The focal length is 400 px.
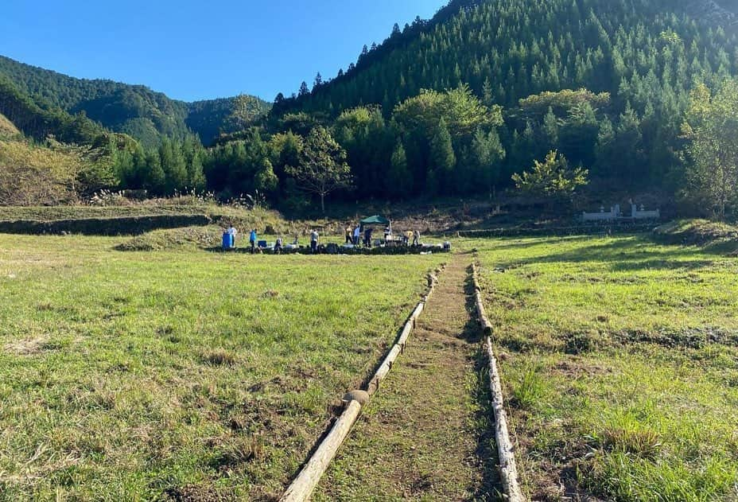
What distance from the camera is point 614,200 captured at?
41.3 m

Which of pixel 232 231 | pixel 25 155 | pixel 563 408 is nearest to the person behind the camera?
pixel 563 408

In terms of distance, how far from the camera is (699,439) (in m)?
3.55

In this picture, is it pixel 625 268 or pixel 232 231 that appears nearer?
pixel 625 268

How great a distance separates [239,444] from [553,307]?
23.3 ft

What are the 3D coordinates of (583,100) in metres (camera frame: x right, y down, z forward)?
(30.94, -21.70, 57.88)

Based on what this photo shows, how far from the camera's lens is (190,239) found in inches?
998

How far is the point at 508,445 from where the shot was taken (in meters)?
3.57

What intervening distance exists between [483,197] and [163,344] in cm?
4401

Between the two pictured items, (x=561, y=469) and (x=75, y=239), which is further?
(x=75, y=239)

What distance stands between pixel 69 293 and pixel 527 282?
462 inches

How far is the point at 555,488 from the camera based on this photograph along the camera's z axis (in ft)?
10.4

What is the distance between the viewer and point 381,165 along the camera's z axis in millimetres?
51281

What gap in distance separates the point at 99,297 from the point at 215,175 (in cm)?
4764

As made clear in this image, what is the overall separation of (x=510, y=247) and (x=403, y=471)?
2191cm

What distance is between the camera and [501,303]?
9414mm

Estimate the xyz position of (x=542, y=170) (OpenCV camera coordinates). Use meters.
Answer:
(17.62, -8.15, 40.66)

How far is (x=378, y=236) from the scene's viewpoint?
3300 cm

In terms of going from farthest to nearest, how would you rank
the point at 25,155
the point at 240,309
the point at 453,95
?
1. the point at 453,95
2. the point at 25,155
3. the point at 240,309

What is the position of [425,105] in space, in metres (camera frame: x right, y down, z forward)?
(8.30, -21.24, 58.50)

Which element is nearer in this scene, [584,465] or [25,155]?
[584,465]

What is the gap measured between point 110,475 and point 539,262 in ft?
51.1

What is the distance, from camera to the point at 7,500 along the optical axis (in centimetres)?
290
